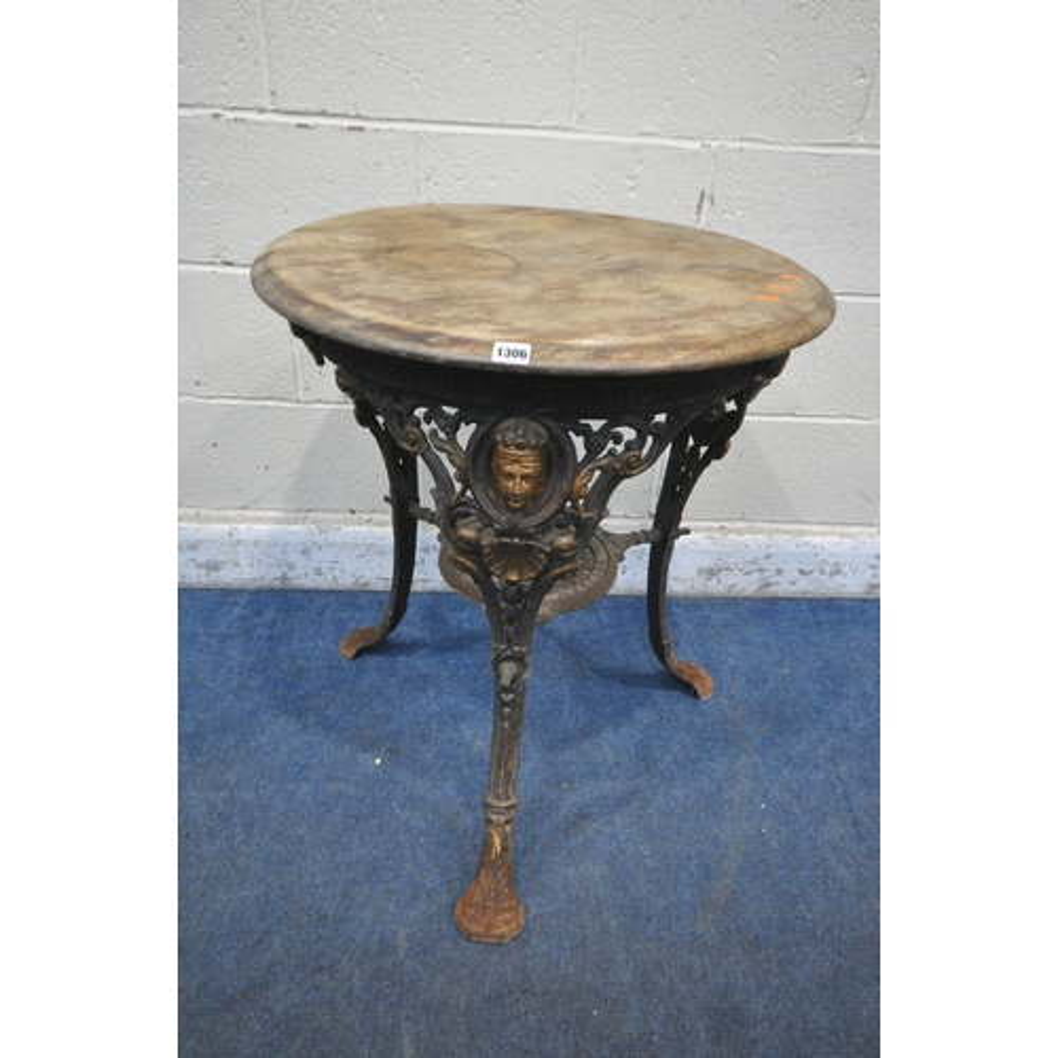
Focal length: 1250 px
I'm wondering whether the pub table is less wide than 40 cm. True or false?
false
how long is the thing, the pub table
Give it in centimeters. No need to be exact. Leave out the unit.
75
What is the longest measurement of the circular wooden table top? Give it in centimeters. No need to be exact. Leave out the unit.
60
